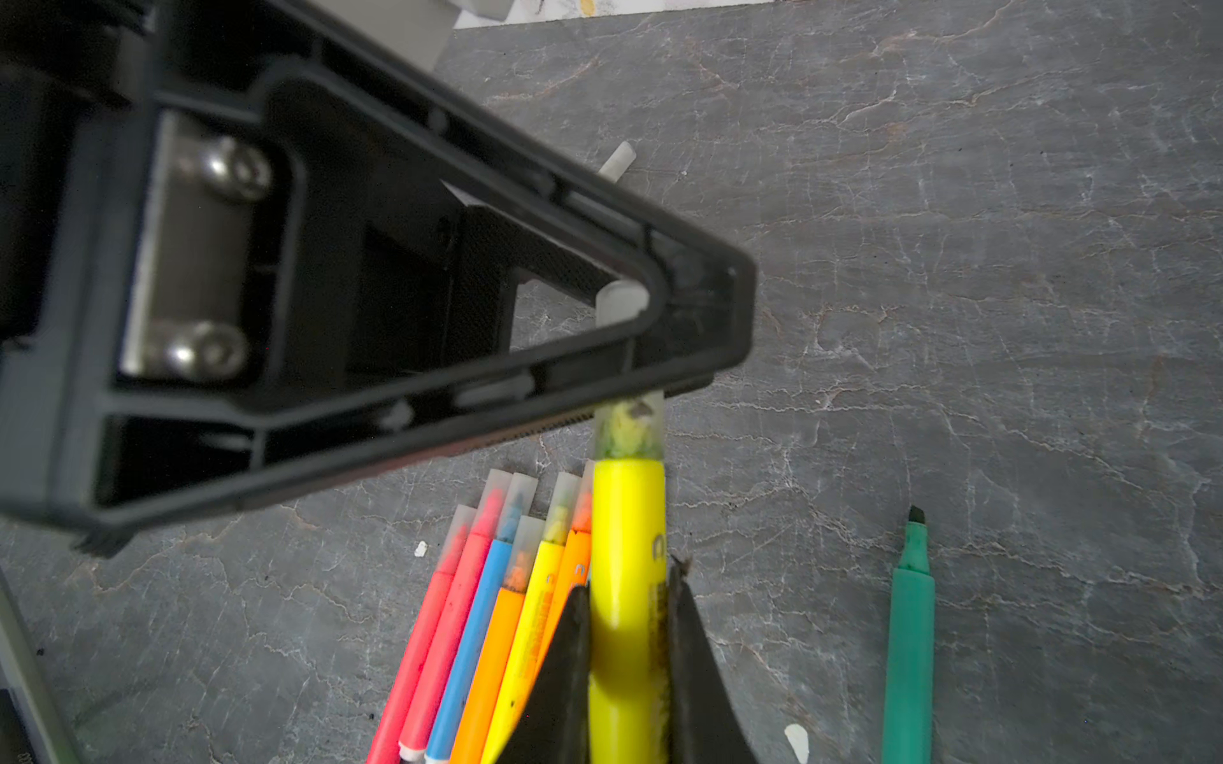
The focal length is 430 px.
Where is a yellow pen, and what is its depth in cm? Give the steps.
Location: (630, 661)
Opposite edges: (590, 577), (665, 577)
Apparent size = 665 - 590 = 75 px
True size ≈ 1.4 cm
Distance = focal length · true size / apparent size = 430 · 1.4 / 75 = 8.0 cm
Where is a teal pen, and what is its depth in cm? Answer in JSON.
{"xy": [911, 632], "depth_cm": 17.0}
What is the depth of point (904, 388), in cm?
22.0
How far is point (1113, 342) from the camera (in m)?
0.201
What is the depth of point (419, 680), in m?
0.221
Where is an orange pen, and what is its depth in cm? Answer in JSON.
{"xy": [494, 656], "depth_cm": 21.3}
